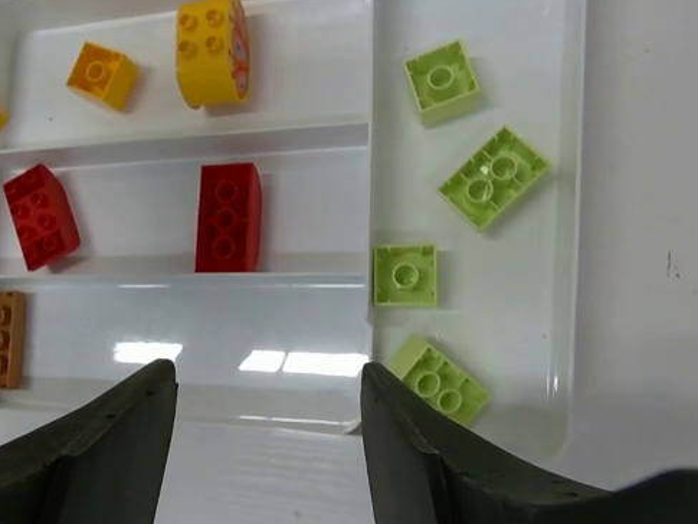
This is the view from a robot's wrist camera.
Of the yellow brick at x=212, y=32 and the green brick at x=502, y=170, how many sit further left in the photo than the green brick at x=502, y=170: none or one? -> one
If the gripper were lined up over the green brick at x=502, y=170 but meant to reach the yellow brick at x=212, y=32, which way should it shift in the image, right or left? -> left
